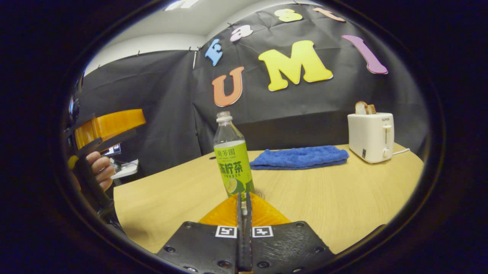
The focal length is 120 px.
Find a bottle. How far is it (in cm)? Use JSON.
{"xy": [229, 142], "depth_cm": 18.6}
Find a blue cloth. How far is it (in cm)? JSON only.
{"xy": [304, 158], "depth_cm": 37.6}
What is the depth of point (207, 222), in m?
0.074
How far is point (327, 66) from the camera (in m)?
0.365
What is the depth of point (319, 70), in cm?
40.1
